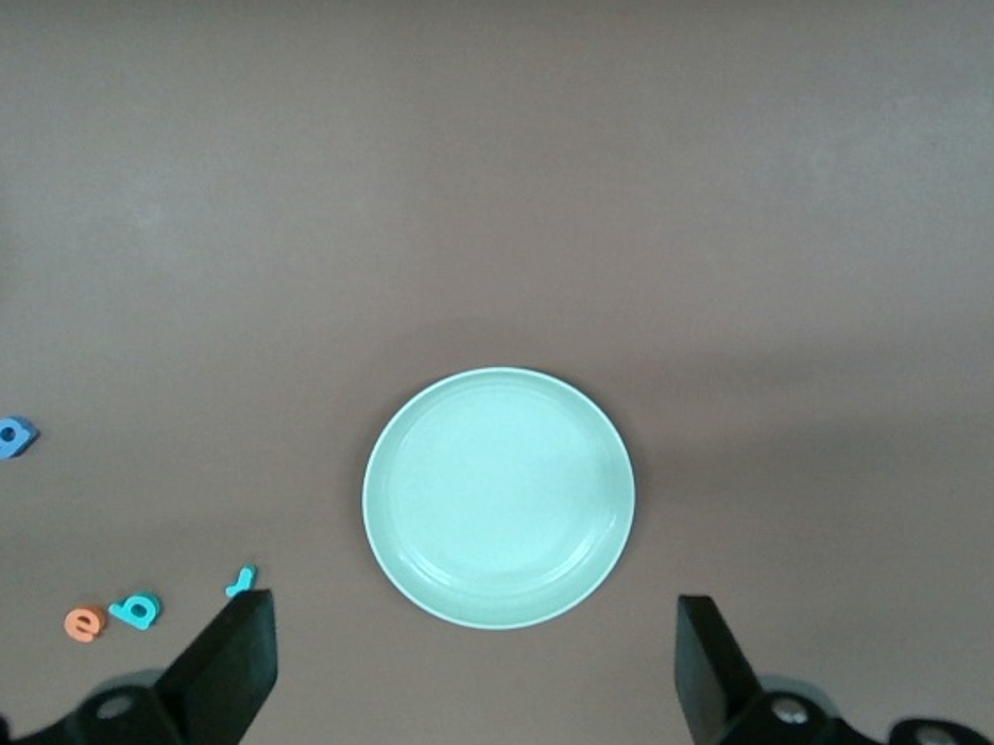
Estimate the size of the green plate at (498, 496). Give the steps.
Actual size ≈ 20.0 cm
Edge pixels: (403, 594), (594, 403)
Apparent size = √((594 − 403)² + (594 − 403)²) = 270 px
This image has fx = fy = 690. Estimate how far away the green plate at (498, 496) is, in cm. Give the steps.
Depth = focal length × actual size ÷ apparent size = 690 × 20.0 ÷ 270 = 51.1 cm
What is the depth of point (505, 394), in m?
0.506
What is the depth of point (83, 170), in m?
0.475
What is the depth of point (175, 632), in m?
0.524
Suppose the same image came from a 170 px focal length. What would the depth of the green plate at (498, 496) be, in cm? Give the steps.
Depth = focal length × actual size ÷ apparent size = 170 × 20.0 ÷ 270 = 12.6 cm
